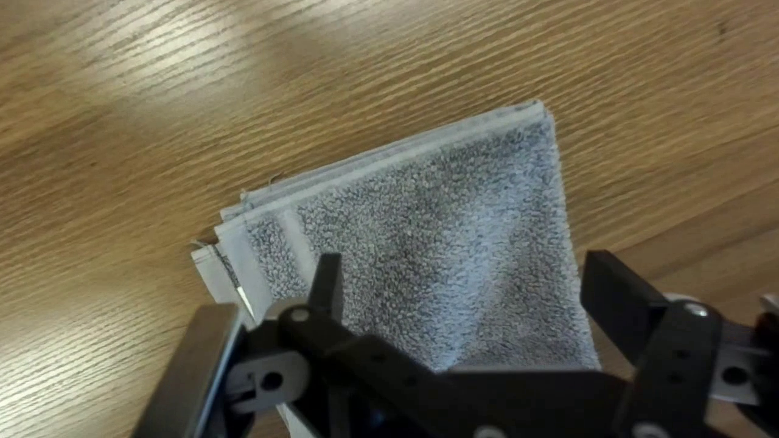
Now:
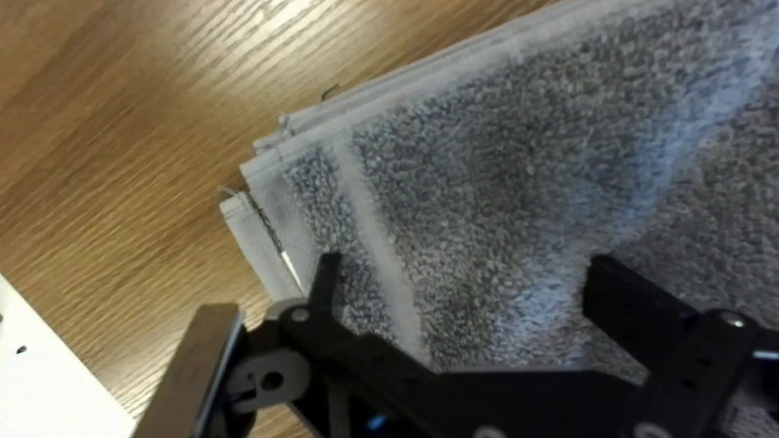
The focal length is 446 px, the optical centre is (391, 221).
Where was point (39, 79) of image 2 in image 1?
out of view
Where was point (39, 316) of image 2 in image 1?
out of view
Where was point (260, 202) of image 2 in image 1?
moved
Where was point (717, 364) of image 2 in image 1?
on the gripper
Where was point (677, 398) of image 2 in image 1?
on the gripper
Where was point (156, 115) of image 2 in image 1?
out of view
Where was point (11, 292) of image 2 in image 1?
out of view
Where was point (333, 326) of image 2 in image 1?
on the gripper
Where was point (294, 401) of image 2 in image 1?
on the gripper
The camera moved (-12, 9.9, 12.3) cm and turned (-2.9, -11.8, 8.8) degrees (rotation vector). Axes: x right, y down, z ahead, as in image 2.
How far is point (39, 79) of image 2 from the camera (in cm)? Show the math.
Same point in image 1: out of view, so can't triangulate
Depth by eye ≈ 16.9 cm
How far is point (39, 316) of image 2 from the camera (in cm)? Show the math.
Same point in image 1: out of view, so can't triangulate
Depth by eye ≈ 20.3 cm
